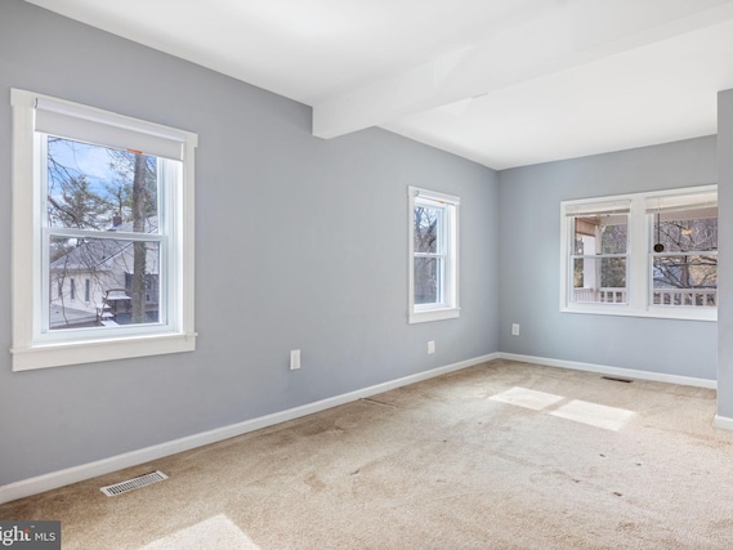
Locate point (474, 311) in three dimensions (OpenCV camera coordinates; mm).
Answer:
(1296, 431, 5454)

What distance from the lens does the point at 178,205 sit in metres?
2.92

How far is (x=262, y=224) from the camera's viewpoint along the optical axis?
3.32 meters

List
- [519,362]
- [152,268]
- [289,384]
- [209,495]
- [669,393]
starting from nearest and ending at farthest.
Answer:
[209,495], [152,268], [289,384], [669,393], [519,362]

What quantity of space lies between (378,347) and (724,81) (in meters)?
3.31

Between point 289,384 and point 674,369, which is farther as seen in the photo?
point 674,369

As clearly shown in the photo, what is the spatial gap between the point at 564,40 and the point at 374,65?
3.85 feet

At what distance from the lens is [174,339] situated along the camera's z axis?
2864 mm

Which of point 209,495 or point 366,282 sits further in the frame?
point 366,282

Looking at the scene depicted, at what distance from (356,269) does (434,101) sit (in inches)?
63.5

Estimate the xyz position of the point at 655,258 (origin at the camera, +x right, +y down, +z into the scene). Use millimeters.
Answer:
(3038, -177, 4730)

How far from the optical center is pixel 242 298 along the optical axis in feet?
10.6

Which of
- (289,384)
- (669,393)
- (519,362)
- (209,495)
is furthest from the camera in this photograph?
(519,362)

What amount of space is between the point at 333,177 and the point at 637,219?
3300 millimetres

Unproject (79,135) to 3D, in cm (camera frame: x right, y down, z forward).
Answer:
(-151, -73, 248)

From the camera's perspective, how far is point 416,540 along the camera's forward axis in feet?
6.33

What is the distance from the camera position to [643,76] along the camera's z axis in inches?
119

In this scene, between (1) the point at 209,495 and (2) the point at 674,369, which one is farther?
(2) the point at 674,369

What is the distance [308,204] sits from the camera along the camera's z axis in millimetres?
3627

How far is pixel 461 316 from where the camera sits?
5239mm

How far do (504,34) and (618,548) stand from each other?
8.40 ft

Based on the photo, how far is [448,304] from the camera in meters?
5.15

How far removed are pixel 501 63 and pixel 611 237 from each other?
10.8 feet
